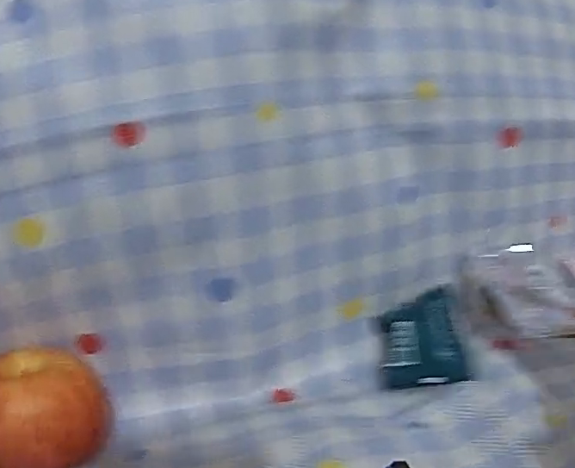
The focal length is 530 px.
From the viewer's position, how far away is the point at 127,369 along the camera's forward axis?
0.297m

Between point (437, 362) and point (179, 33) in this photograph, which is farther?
point (437, 362)

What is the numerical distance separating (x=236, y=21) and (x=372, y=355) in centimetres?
22.4

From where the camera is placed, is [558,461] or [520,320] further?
[520,320]

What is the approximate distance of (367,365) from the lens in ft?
1.111

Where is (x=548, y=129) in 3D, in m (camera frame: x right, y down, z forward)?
(0.189, -0.084, 0.351)

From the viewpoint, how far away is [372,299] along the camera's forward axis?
343 millimetres

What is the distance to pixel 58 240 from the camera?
25.5 cm

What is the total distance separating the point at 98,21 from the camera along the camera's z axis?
9.48 inches

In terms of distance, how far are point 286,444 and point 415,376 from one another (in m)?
0.099

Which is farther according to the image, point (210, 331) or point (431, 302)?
point (431, 302)

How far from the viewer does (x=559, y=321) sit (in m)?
0.335

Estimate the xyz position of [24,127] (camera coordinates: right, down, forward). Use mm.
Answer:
(-126, -58, 236)

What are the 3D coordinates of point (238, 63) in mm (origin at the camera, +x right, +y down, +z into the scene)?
(-23, -88, 262)

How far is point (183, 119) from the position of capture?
259 millimetres

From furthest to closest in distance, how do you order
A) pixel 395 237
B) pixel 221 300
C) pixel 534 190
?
pixel 534 190
pixel 395 237
pixel 221 300

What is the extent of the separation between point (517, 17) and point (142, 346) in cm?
33.5

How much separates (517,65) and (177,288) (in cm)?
27.1

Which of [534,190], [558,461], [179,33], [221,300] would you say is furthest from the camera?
[534,190]

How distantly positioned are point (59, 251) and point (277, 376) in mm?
154

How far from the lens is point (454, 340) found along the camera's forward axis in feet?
1.035

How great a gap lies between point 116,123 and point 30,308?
11.1 centimetres

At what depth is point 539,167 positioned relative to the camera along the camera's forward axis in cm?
35.9
